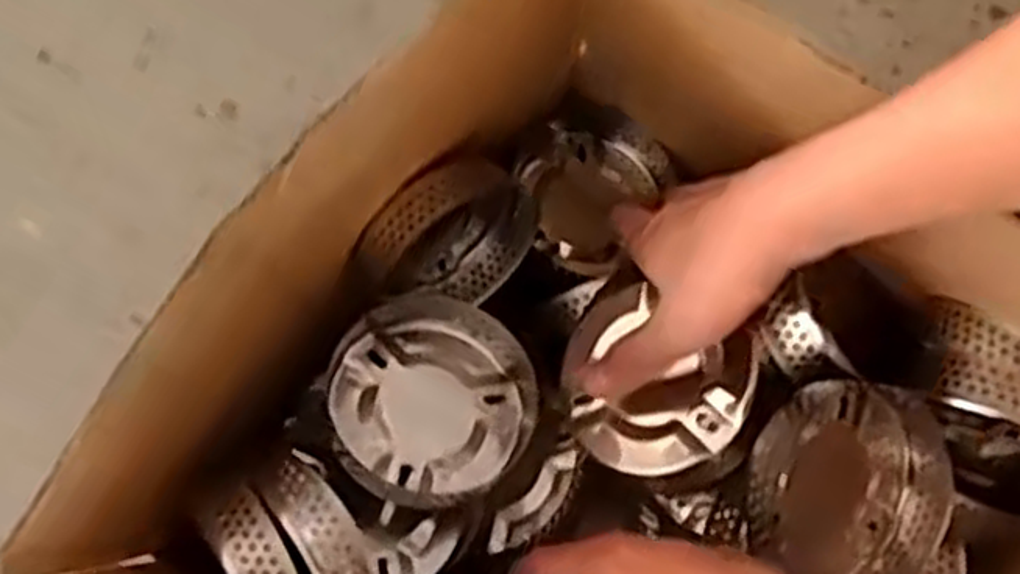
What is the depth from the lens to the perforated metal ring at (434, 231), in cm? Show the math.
Opposite edges: (362, 233), (536, 232)
Actual size across the line of sight ~ 9.5 cm
Size in pixels = sqrt((536 - 362)**2 + (233 - 232)**2) = 174 px
Focal length ~ 1090 px
Distance from the camera = focal length * actual size / size in pixels = 1090 * 9.5 / 174 = 59.5 cm
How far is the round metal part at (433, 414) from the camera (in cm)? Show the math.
Opposite edges: (429, 293), (429, 509)
Actual size across the line of sight ~ 11.2 cm
Size in pixels = 509 - 293 = 216 px
Distance from the camera = focal length * actual size / size in pixels = 1090 * 11.2 / 216 = 56.5 cm
